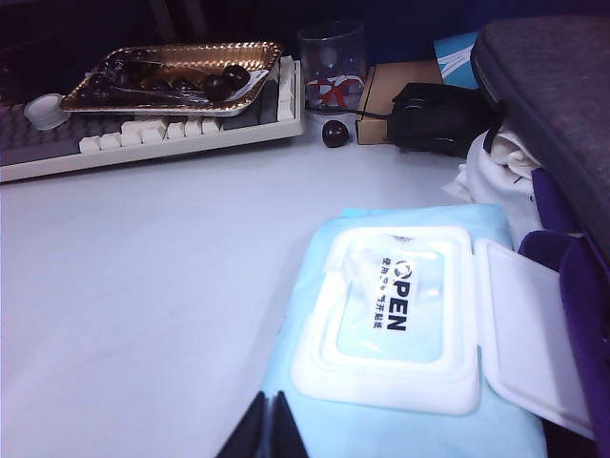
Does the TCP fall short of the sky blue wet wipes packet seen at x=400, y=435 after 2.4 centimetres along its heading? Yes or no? Yes
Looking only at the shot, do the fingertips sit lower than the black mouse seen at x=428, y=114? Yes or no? Yes
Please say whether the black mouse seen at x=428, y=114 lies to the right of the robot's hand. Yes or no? Yes
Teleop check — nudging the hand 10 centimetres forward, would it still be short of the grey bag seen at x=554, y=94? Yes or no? Yes
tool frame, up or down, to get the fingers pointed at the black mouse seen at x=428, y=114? down
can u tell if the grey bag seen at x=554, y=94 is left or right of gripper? right
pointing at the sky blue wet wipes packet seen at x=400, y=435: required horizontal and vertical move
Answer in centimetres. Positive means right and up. [4.5, -8.6]
